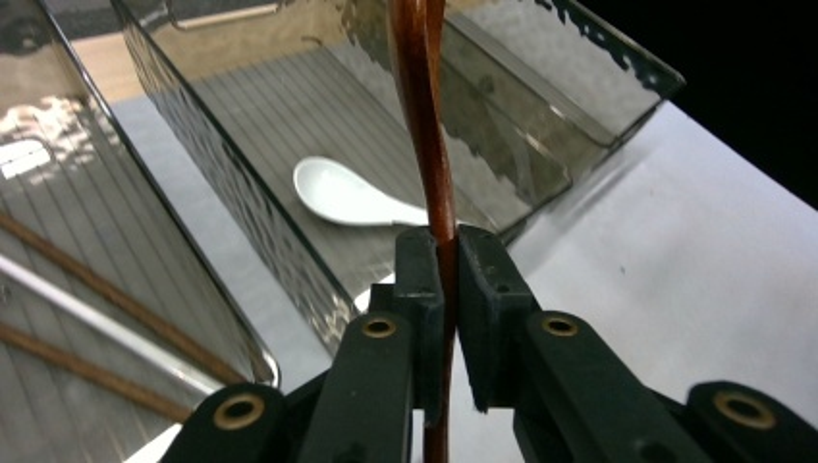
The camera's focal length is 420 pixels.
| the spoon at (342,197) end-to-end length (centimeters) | 6.9 |
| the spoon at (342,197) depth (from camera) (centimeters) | 26.4 |
